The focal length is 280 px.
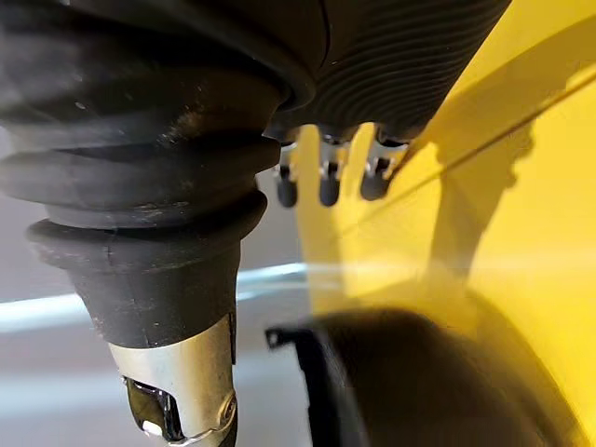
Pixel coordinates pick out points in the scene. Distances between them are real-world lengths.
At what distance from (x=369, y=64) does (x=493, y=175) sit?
0.10 meters

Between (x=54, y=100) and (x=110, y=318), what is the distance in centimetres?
4.7

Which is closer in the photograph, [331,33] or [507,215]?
[331,33]

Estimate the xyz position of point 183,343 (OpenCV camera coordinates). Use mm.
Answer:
(-27, 27, 72)

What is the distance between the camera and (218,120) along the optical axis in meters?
0.05

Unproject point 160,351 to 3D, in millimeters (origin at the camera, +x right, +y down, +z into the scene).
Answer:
(-33, 29, 71)

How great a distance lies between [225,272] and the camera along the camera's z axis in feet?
0.23

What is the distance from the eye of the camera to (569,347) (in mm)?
118

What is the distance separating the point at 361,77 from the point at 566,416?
0.555 ft

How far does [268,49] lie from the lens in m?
0.05

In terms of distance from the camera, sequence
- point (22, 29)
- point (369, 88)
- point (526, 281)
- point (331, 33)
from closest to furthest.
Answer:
point (22, 29) < point (331, 33) < point (369, 88) < point (526, 281)

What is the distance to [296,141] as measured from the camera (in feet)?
0.48

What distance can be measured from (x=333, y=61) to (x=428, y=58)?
1.01 inches

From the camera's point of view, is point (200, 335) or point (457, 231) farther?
point (457, 231)

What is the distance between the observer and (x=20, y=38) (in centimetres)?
3.5

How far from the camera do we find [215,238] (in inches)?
2.38

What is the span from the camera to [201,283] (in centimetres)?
6.7

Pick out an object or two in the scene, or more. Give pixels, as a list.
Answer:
- housing (410,391)
